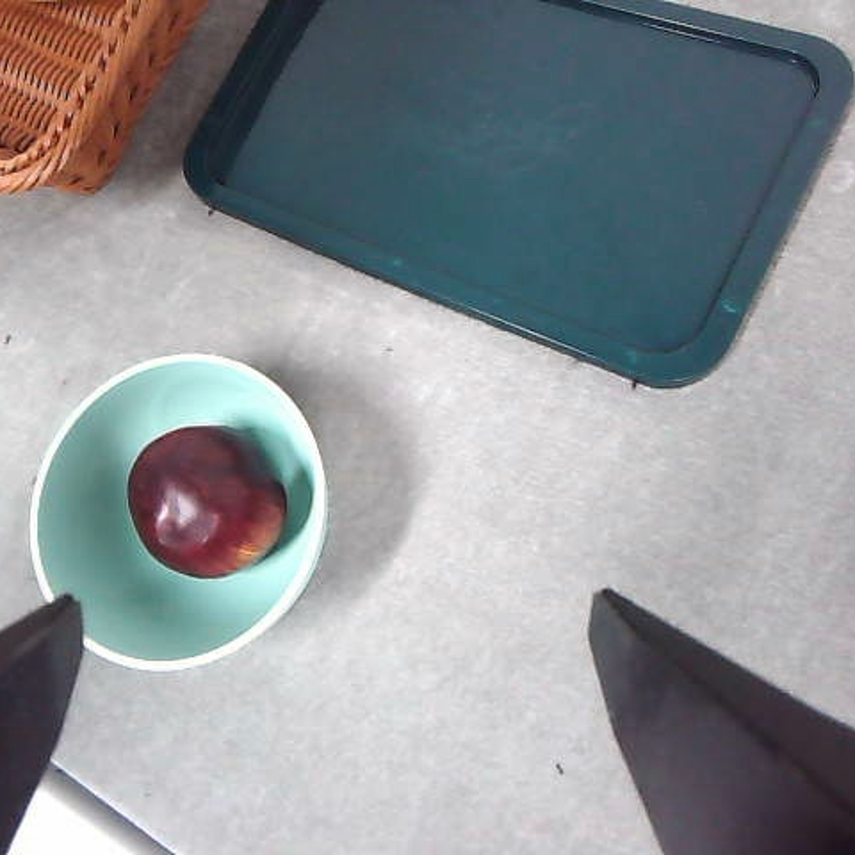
[INFO] fingertips to the dark teal rectangular tray at [537, 161]: 11.5 inches.
